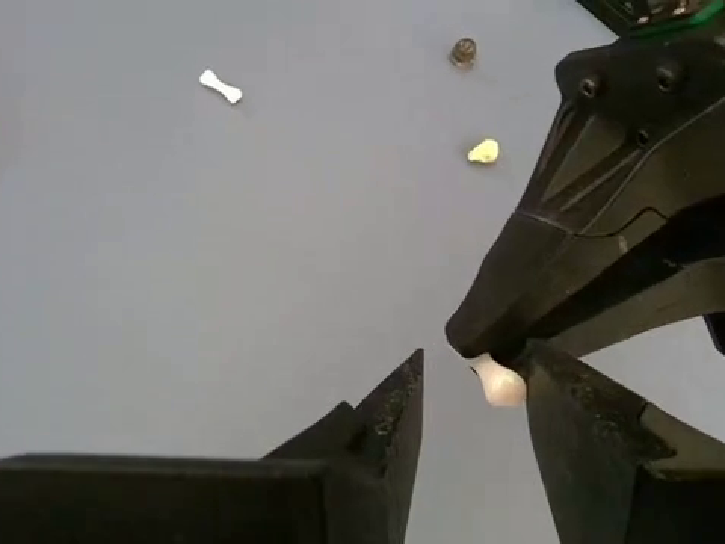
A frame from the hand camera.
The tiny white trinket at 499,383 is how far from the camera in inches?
4.1
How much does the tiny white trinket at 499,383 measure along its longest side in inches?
0.5
